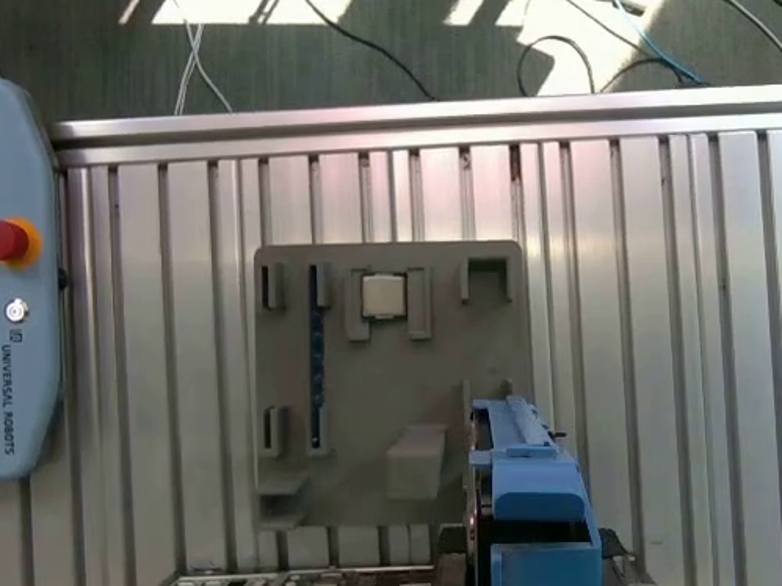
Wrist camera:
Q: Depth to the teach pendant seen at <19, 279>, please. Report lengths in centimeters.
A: 45.1 cm.
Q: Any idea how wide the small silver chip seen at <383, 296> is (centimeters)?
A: It measures about 3.2 cm.
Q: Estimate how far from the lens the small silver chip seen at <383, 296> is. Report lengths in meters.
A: Its depth is about 0.472 m.
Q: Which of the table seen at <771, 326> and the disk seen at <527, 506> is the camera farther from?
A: The table is deeper.
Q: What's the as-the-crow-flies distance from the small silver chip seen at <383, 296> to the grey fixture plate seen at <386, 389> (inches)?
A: Around 2.8 in, point to point.
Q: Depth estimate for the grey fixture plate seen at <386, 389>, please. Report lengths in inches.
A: Estimated at 18.8 in.
